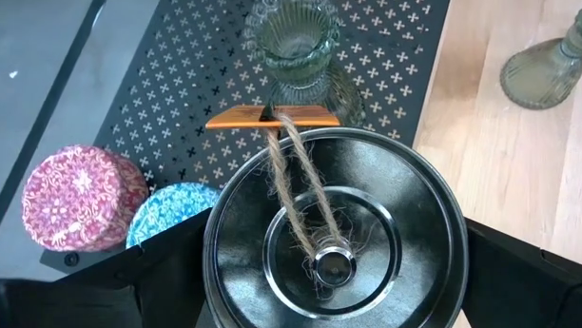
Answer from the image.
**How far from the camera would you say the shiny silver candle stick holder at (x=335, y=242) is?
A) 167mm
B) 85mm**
B

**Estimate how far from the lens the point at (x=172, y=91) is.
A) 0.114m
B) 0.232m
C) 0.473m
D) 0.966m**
B

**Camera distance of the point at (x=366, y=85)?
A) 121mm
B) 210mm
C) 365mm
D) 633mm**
B

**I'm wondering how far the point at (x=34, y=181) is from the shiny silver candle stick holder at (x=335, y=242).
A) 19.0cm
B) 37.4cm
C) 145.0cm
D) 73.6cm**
A

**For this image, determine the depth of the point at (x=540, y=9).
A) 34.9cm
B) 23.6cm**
A

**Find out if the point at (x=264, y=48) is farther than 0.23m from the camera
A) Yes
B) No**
B

